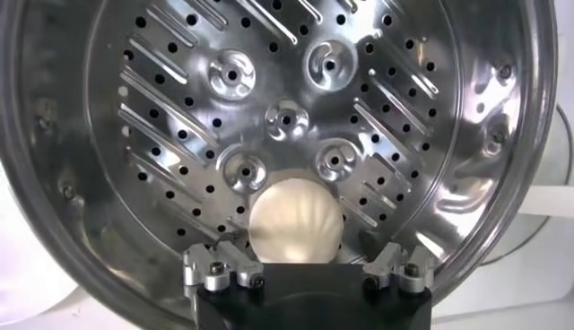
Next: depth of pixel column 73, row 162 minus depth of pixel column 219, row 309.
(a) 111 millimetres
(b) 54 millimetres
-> b
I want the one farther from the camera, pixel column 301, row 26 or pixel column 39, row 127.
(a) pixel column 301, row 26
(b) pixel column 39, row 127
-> a
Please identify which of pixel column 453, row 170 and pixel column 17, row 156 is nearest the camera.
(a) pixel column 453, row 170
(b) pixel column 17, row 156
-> b
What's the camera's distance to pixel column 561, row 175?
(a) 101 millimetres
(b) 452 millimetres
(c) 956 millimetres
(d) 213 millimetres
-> b
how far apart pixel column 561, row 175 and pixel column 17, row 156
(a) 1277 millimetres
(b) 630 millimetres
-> b
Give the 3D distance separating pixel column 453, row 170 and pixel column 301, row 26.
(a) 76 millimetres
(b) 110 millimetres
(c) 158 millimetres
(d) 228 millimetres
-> c
